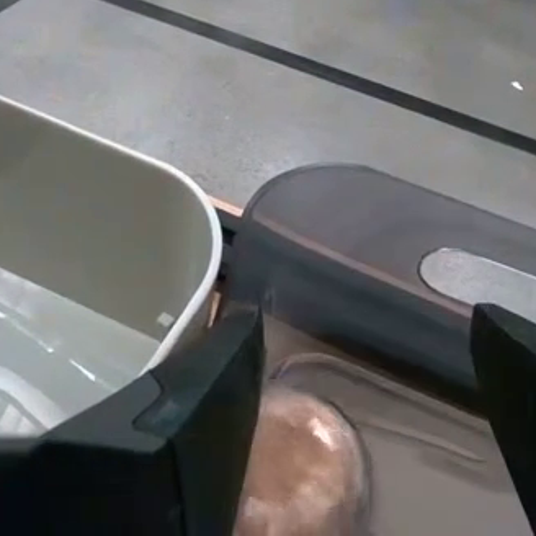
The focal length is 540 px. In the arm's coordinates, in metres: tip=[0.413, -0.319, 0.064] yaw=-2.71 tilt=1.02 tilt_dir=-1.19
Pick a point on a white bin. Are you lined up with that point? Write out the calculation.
White bin: pixel (10, 247)
Going straight down, the gripper lands at: (371, 332)
Error right in the image ≈ -0.104 m
Error up in the image ≈ 0.048 m
Image right, in the arm's axes = (cos(yaw), sin(yaw)) = (cos(-2.71), sin(-2.71)) = (-0.908, -0.418)
Image up, in the arm's axes = (-sin(yaw), cos(yaw)) = (0.418, -0.908)
Move = error right * image right + error up * image up = -0.104 * (-0.908, -0.418) + 0.048 * (0.418, -0.908) = (0.114, 0.000) m
New position = tip + move = (0.413, -0.319) + (0.114, 0.000) = (0.527, -0.319) m
Distance to move = sqrt(0.114^2 + 0.000^2) = 0.114 m
Lined up (within 0.02 m)? 0.114 >= 0.02, so no
